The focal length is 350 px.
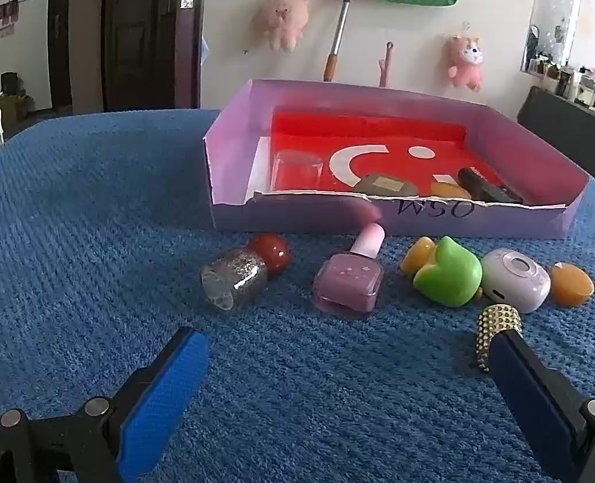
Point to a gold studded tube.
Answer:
(499, 325)

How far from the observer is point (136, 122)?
1.500 feet

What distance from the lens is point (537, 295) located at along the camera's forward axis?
17.9 centimetres

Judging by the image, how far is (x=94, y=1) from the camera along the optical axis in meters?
1.012

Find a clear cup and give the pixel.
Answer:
(298, 169)

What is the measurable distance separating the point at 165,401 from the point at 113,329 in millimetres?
111

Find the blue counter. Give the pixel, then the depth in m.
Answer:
(62, 222), 0.250 m

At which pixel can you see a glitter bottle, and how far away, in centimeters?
(234, 281), 18.3 centimeters

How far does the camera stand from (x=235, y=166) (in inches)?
12.83

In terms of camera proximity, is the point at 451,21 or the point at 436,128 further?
the point at 451,21

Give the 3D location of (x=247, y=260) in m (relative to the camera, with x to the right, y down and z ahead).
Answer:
(-0.027, 0.011, 0.193)

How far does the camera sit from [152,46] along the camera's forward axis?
29.74 inches

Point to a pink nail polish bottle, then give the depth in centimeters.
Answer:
(350, 281), 18.7 centimeters

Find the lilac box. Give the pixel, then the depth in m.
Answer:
[521,219], 0.241 m

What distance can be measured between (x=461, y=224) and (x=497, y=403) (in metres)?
0.143

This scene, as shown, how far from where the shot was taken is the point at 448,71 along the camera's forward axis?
122.0cm

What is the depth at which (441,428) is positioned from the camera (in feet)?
0.436

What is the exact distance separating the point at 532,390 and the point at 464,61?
147.7 cm

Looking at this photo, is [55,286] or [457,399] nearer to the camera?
[457,399]

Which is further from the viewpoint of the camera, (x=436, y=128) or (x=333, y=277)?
(x=436, y=128)

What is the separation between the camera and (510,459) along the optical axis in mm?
115

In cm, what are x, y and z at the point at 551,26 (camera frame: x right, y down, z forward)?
(116.0, -102.9, 111.7)

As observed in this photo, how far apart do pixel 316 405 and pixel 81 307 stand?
0.481ft
